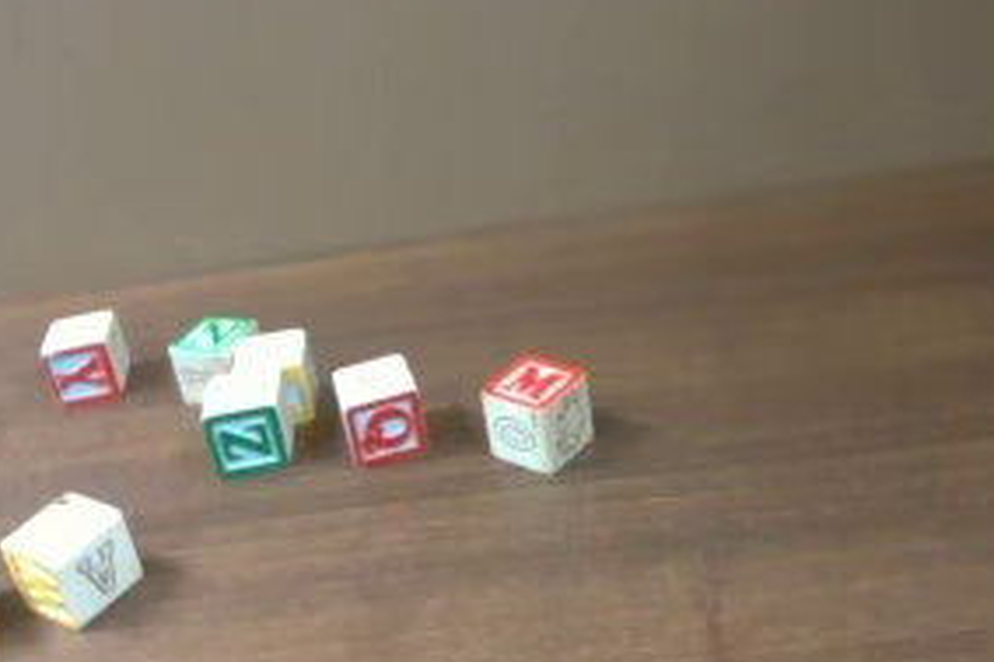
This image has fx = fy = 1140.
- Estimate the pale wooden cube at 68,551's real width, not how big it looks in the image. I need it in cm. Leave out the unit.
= 4.3
